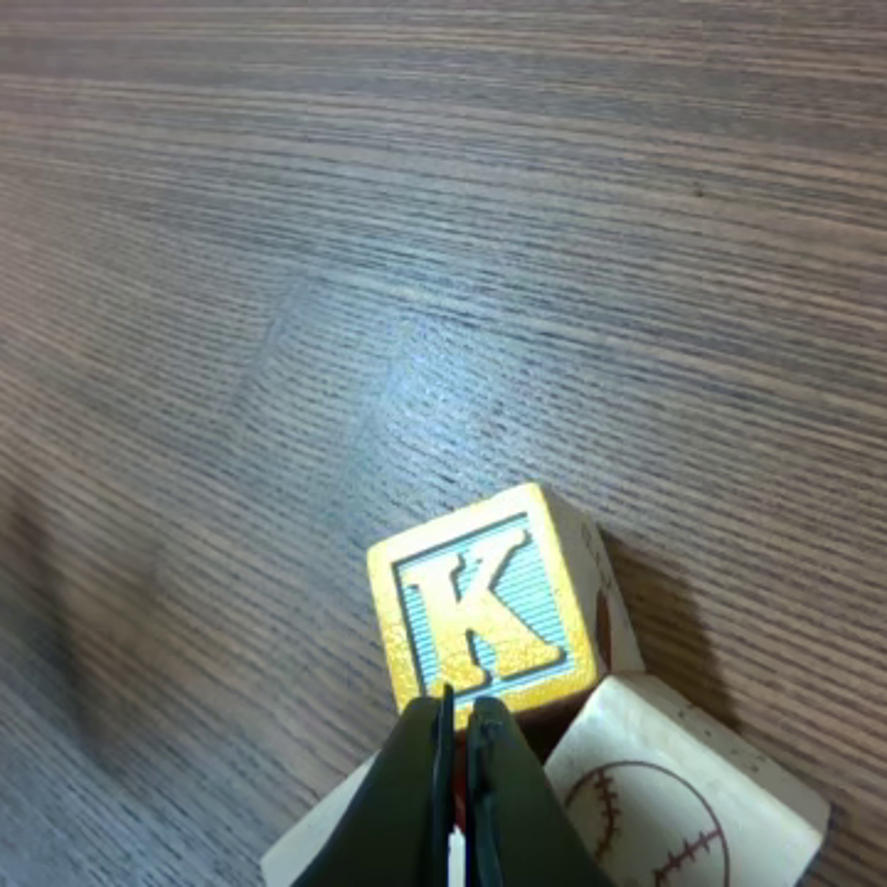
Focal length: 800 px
How much further along its pointing direction must the tool tip go to reach the level of the yellow cube @ x=479, y=619?
Answer: ~1.9 cm
camera to the pale baseball-marked cube @ x=676, y=794 distance pls
Answer: ~9.5 cm
In the gripper's frame, what is the left/right and up/down move toward the pale baseball-marked cube @ x=676, y=794?
Answer: right: 2.6 cm and down: 0.7 cm
how much to nudge the hand left or right for the yellow cube @ x=479, y=619
Answer: right: 0.3 cm
